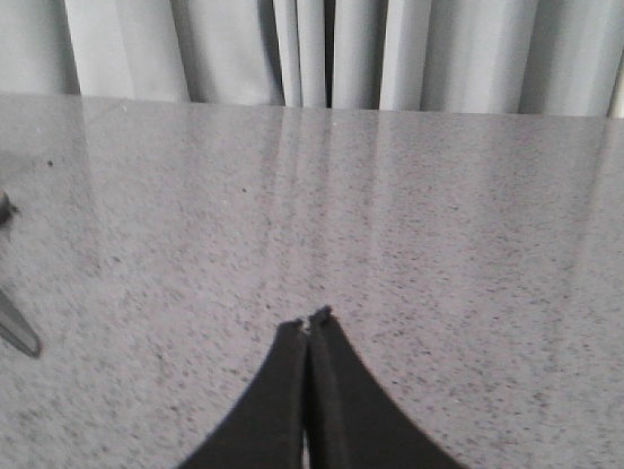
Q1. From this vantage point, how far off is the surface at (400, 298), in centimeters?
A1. 29.3 centimeters or so.

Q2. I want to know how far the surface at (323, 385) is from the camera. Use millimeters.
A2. Looks like 87 millimeters.

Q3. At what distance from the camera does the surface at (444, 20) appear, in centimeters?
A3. 63.4 centimeters from the camera.

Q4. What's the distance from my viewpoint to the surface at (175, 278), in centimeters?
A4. Maybe 30.5 centimeters.

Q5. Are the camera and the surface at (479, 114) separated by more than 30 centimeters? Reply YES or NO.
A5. YES

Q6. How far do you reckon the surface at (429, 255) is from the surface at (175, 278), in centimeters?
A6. Around 14.9 centimeters, point to point.

